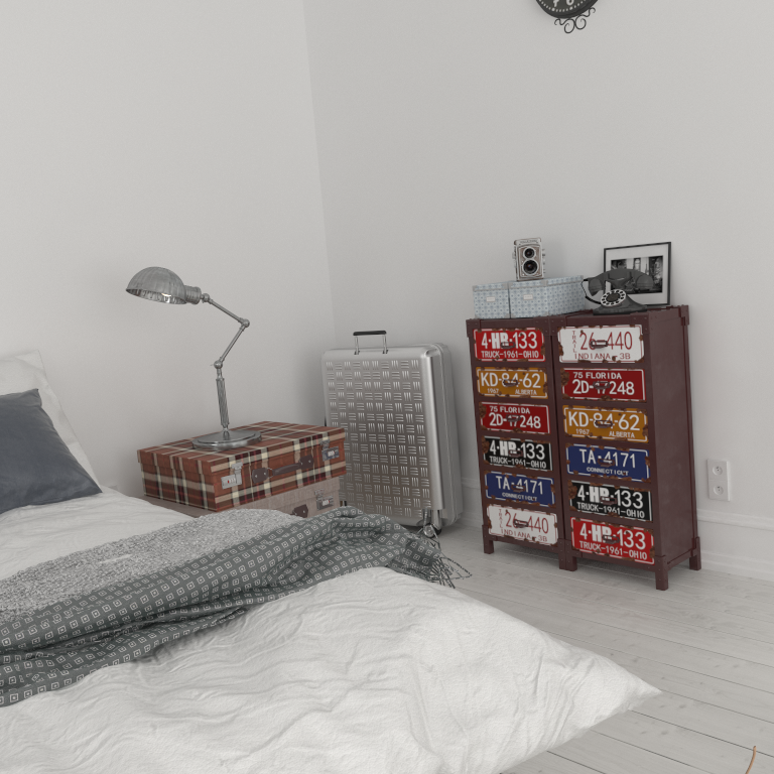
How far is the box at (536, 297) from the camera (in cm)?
338.2
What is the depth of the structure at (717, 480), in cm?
308.5
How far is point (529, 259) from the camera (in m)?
3.296
